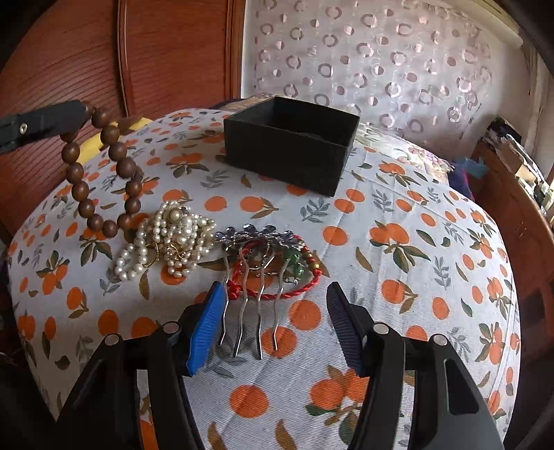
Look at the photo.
Q: What's the camera depth reading for the open black square box located at 290,145? Round it.
A: Around 18cm
Q: Is the spot at 349,299 at less than 30cm from the camera?
A: Yes
Q: How far away does the orange-print cloth located at 398,277 sit from the point where this was shot? Round it.
A: Around 15cm
Q: I wonder if the spot at 128,217 is further away from the camera than the spot at 396,85.
A: No
Q: Calculate the distance from the spot at 349,299 to the orange-print cloth located at 398,277. Round it.
A: Around 5cm
Q: Along the viewing direction, how far away is the spot at 96,191? Round it.
A: Around 20cm
